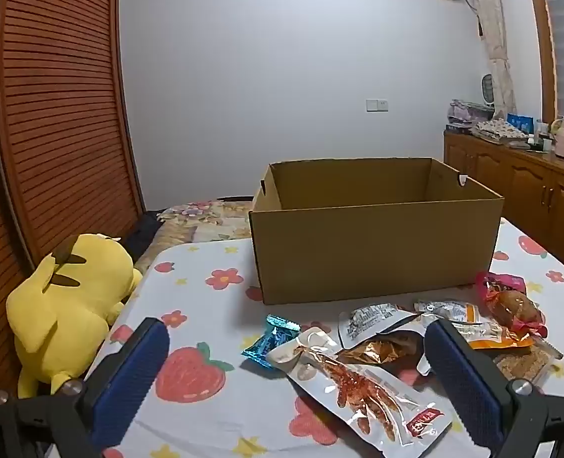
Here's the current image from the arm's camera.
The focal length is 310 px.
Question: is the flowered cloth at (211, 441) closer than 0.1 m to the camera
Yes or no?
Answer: No.

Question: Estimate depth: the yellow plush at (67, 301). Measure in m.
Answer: About 0.527 m.

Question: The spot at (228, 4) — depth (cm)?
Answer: About 171.1 cm.

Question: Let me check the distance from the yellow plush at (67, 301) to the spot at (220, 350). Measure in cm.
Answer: About 45.8 cm.

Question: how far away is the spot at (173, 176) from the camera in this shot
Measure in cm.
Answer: About 221.4 cm.

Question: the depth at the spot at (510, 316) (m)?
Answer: About 0.254 m.

